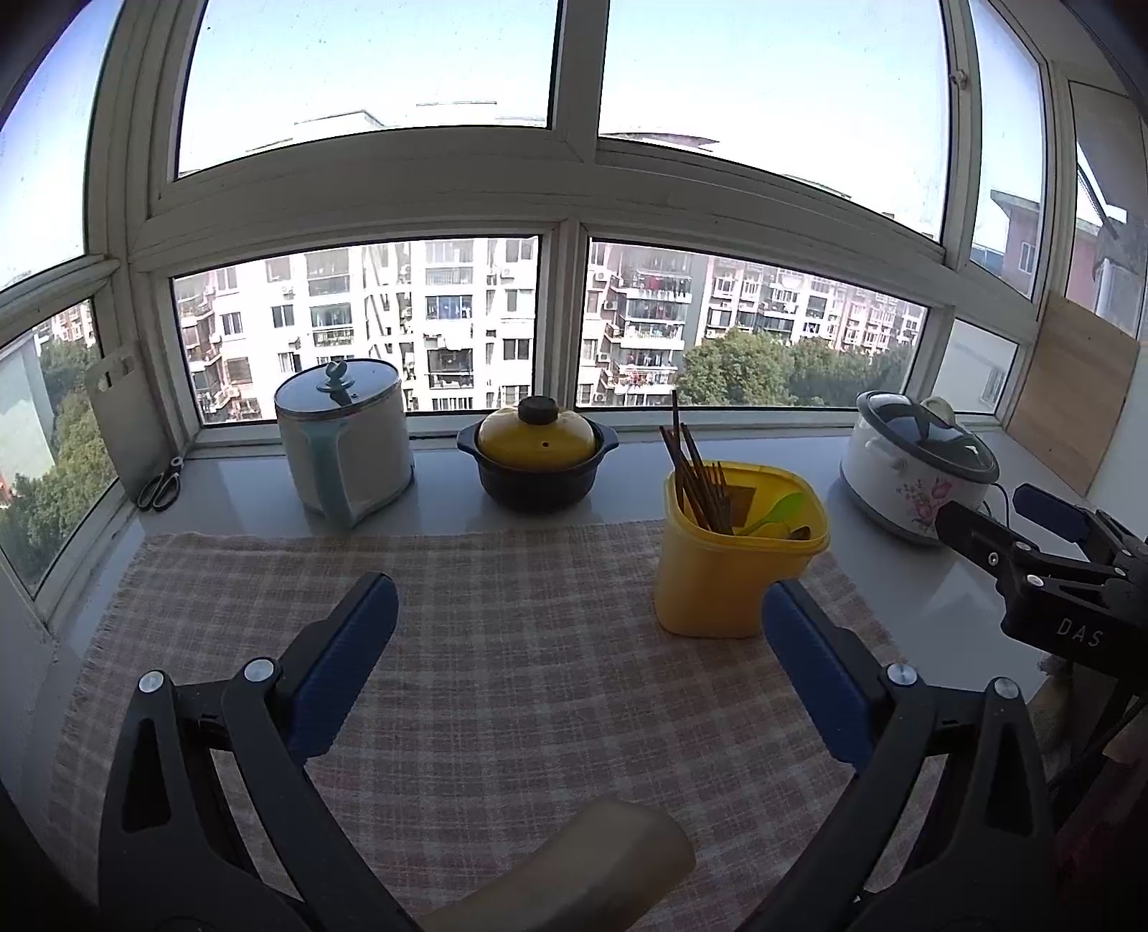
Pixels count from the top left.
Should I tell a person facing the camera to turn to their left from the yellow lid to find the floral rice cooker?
Yes.
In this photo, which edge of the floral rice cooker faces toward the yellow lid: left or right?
Left.
